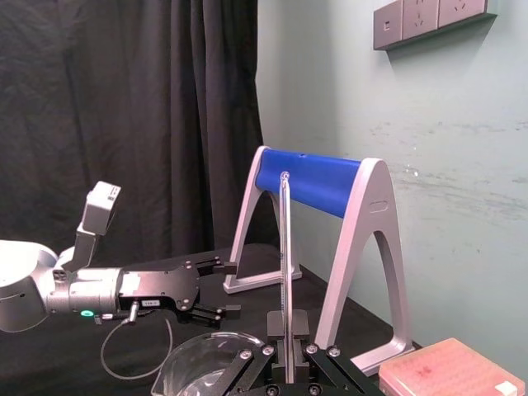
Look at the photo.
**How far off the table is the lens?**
31.0 centimetres

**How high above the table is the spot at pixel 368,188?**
24.5 centimetres

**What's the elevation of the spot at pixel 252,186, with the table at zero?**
20.6 centimetres

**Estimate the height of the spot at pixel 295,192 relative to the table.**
21.6 centimetres

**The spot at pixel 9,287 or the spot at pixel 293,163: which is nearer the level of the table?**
the spot at pixel 9,287

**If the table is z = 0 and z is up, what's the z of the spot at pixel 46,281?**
14.3 centimetres

